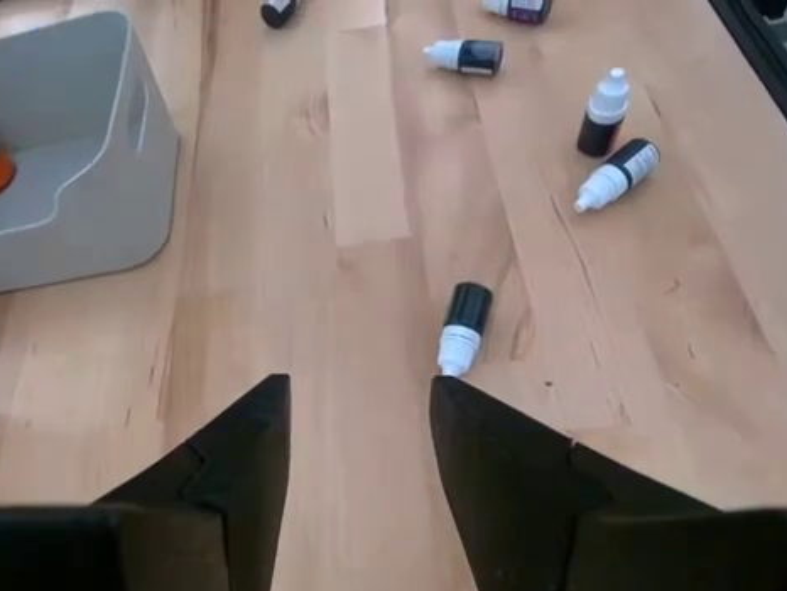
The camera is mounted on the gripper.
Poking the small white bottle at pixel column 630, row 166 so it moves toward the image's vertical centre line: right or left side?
Right.
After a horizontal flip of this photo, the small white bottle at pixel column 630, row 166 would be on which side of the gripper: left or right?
Left.
